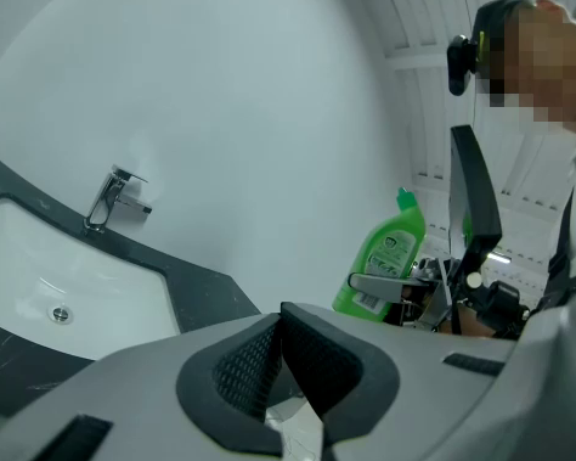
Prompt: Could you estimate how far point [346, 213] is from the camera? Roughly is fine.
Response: 1.20 m

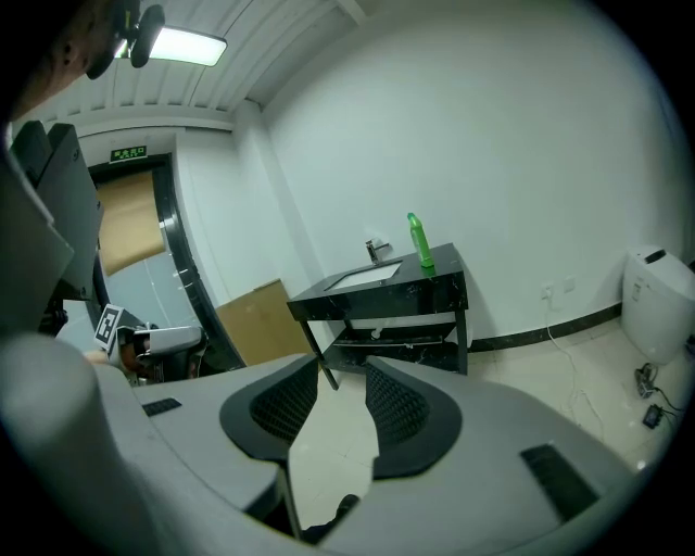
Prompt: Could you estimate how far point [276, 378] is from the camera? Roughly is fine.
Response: 0.07 m

